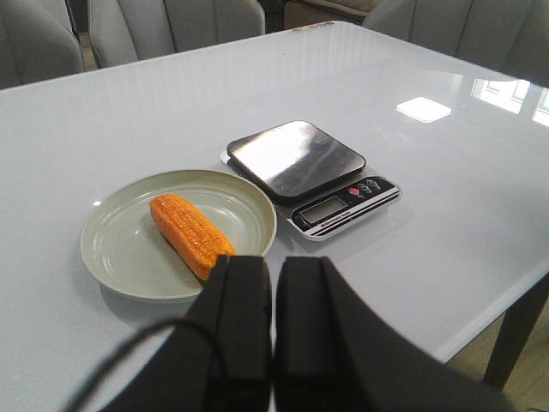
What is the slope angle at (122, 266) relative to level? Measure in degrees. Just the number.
10
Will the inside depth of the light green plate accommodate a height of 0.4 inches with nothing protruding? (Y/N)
Y
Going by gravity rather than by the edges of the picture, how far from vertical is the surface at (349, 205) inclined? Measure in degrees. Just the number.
88
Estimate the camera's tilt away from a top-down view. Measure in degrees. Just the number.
51
